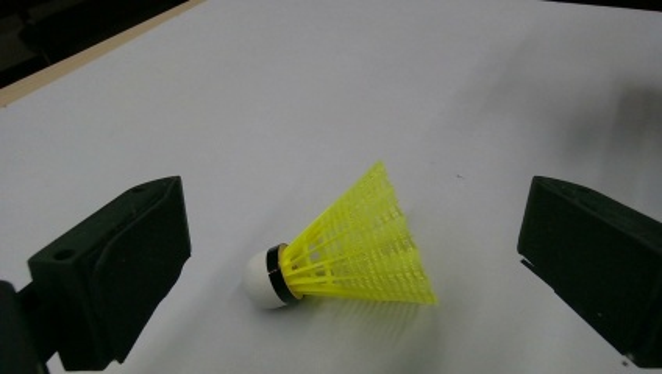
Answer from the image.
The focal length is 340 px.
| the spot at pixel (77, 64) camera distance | 39.3 cm |
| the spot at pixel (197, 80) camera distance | 30.6 cm |
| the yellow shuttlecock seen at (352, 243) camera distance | 13.1 cm |
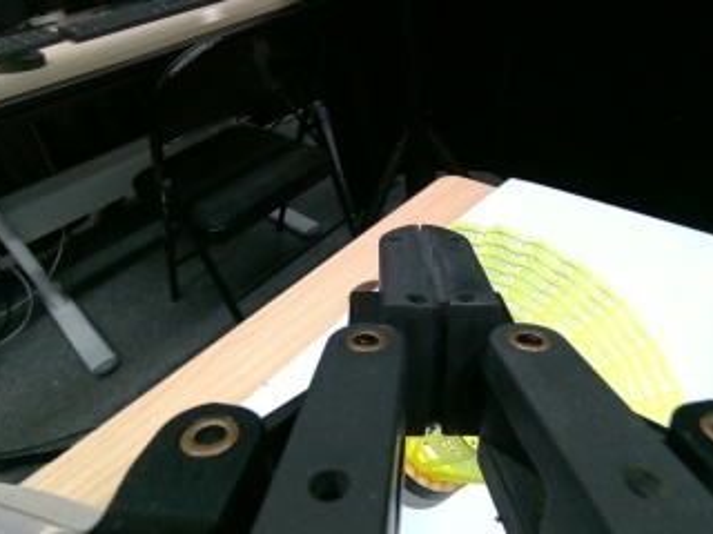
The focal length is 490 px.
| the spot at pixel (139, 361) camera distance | 136.9 cm |
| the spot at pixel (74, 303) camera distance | 157.0 cm |
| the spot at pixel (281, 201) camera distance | 117.1 cm |
